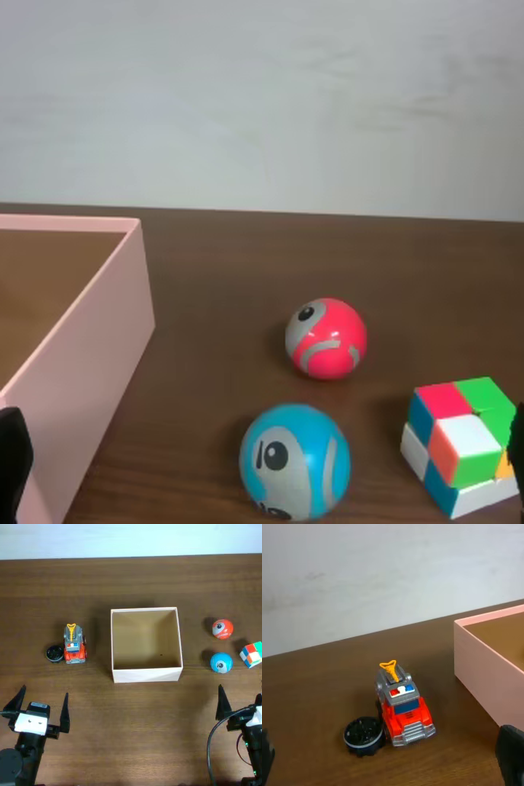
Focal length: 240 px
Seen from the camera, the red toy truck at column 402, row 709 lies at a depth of 29 cm.
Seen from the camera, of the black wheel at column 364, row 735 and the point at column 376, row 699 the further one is the point at column 376, row 699.
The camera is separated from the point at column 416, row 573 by 59 cm.
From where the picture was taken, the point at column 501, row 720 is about 30 cm away.
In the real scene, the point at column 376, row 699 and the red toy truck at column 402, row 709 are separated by 11 cm, point to point.
